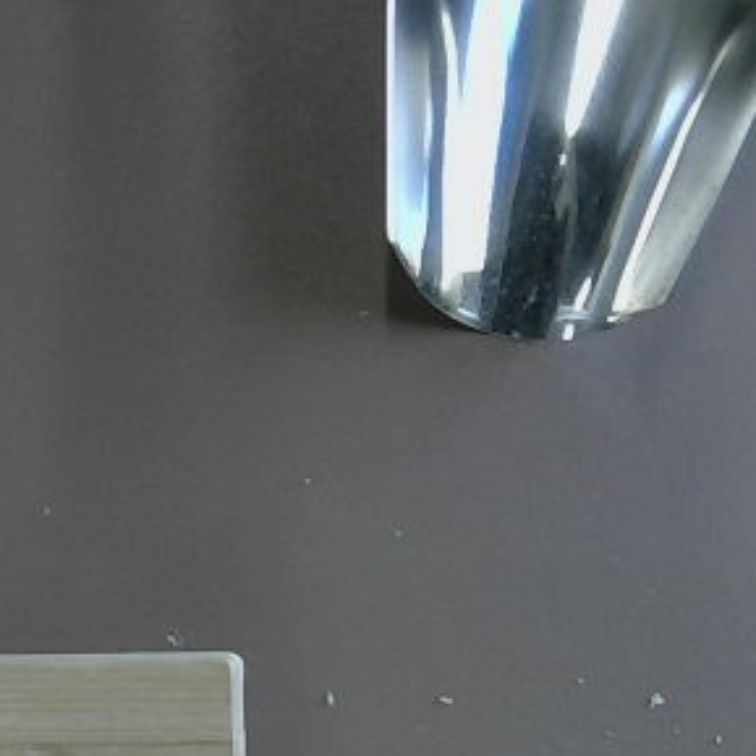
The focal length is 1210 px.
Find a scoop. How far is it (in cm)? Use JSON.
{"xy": [584, 37], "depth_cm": 28.4}
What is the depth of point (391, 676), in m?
0.308
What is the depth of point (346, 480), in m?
0.310
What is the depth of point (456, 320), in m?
0.303
